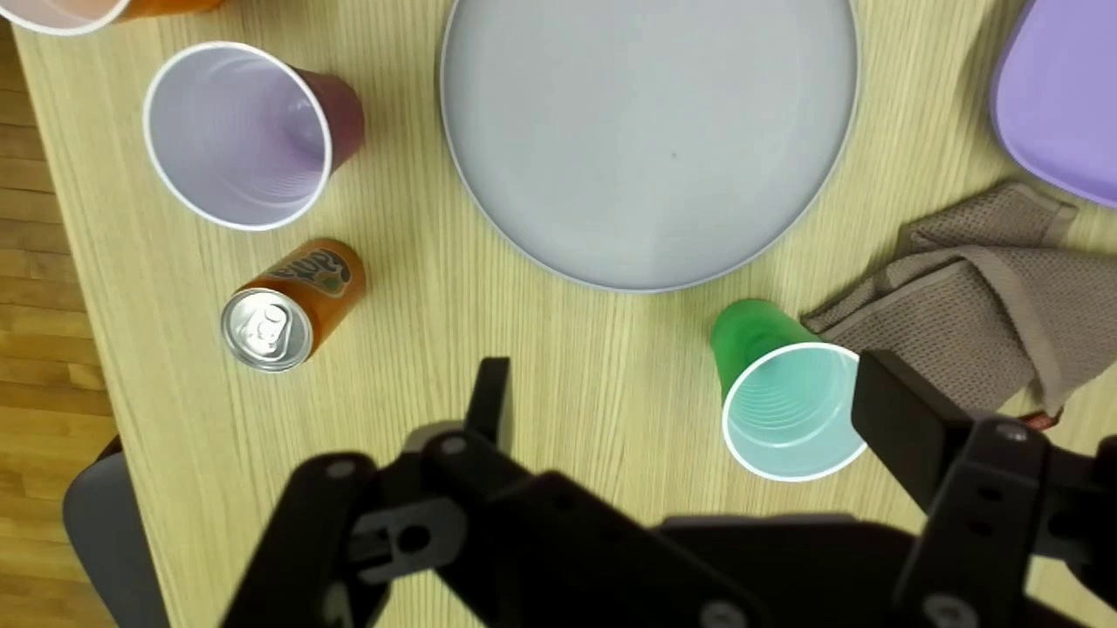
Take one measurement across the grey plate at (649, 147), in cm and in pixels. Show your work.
True size ≈ 26.2 cm
Edge pixels: (448, 146), (844, 146)
Size in the image = 844 - 448 = 396 px
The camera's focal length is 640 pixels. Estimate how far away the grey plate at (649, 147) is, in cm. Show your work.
Distance = focal length * true size / size in the image = 640 * 26.2 / 396 = 42.3 cm
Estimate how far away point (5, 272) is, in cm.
129.4
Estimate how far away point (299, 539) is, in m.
0.09
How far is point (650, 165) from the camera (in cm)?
43.4
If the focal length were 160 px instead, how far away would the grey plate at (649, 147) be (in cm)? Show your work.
Distance = focal length * true size / size in the image = 160 * 26.2 / 396 = 10.6 cm
